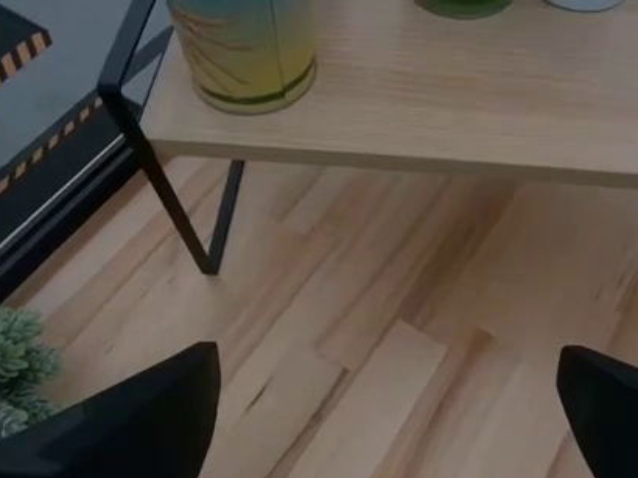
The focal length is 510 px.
Does the can @ 246,38 appear on the left or right relative to the tool tip? Left.
camera view, up or down, to get the fingers pointed at the can @ 246,38 Up.
How far to go forward till I'm level with the can @ 246,38? 14.3 centimetres.
